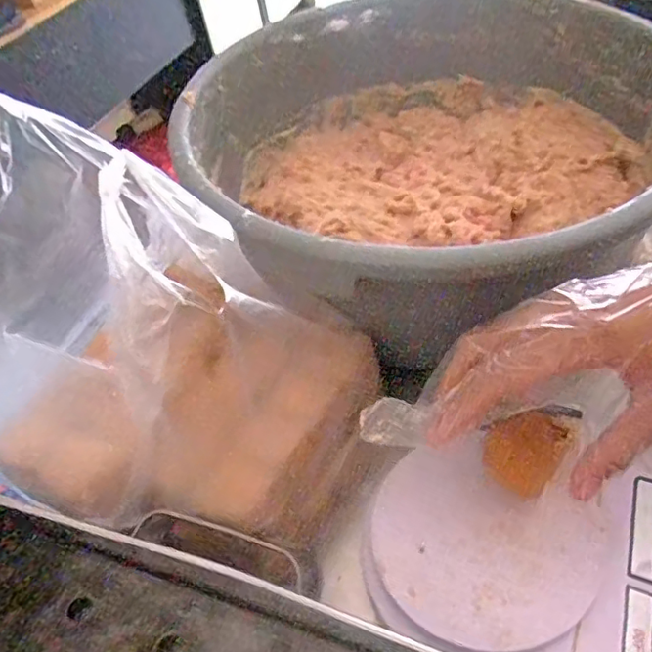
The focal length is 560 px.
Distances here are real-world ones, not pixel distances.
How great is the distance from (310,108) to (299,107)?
0.011 metres

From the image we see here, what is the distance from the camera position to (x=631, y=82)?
46.4cm

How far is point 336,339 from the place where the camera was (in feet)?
1.075

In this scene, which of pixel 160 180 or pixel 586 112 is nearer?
pixel 160 180

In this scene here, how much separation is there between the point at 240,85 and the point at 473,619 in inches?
18.71

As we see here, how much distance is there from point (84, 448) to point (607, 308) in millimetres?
281

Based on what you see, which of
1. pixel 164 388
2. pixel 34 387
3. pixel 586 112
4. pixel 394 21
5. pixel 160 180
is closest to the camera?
pixel 164 388

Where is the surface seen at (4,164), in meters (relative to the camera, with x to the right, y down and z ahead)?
(-0.181, -0.090, 0.358)

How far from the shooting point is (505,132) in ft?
1.749

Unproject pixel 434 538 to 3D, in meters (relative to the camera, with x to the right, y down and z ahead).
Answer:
(0.065, 0.126, 0.319)

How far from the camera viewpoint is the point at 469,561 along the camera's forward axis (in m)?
0.308

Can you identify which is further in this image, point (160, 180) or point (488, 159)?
point (488, 159)

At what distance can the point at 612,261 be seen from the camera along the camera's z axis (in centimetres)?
29.6

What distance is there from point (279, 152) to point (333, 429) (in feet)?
1.033

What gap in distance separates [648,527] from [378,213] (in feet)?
0.988

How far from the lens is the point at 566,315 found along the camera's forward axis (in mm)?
248

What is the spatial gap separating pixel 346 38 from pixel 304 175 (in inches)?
5.74

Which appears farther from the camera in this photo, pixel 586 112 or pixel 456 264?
pixel 586 112

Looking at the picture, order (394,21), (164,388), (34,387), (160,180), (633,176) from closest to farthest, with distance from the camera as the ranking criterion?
(164,388) → (160,180) → (34,387) → (633,176) → (394,21)

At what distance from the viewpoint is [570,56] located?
0.509m

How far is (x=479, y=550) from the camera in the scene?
0.311 metres

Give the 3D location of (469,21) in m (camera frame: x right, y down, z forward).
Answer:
(0.138, -0.285, 0.551)

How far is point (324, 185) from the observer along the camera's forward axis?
51.7 centimetres
